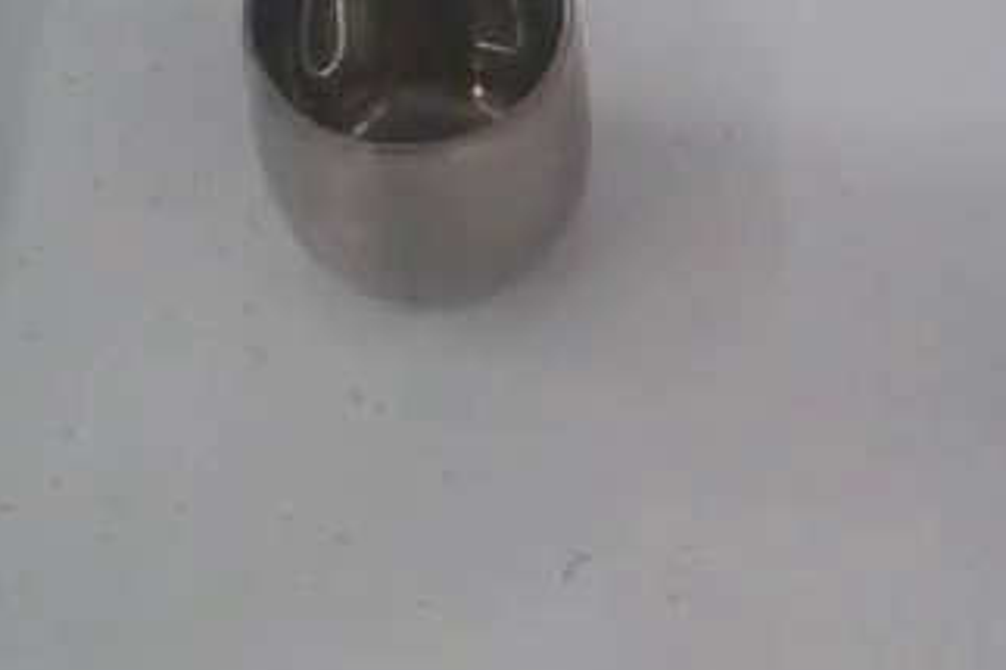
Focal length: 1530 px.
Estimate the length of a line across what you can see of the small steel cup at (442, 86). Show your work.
Actual size: about 6.7 cm
Opposite edges: (252, 111), (583, 69)
Apparent size = sqrt((583 - 252)^2 + (111 - 69)^2) = 334 px
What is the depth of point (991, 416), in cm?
35.8
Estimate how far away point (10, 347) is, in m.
0.367
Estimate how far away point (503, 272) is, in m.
0.348
